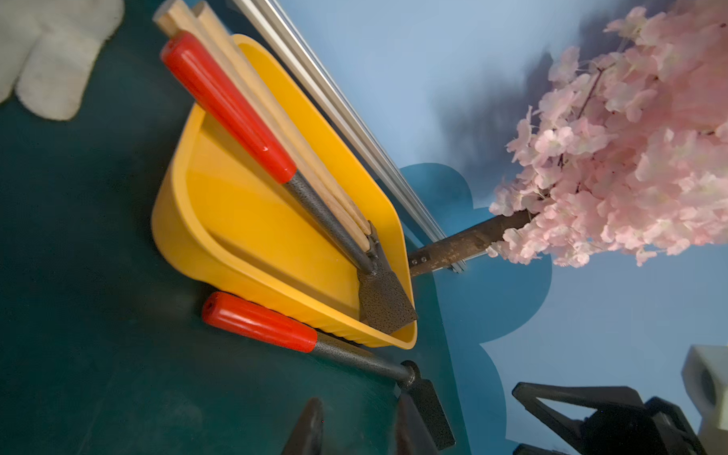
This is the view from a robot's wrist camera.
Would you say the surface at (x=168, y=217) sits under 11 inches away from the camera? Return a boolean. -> True
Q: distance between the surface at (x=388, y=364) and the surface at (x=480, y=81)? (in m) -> They're about 0.43 metres apart.
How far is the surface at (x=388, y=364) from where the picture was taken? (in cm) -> Looks like 36 centimetres.
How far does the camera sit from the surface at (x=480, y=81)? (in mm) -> The surface at (x=480, y=81) sits about 447 millimetres away.
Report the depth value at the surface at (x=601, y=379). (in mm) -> 584 millimetres from the camera.
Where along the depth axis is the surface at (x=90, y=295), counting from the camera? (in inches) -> Roughly 6 inches from the viewpoint.
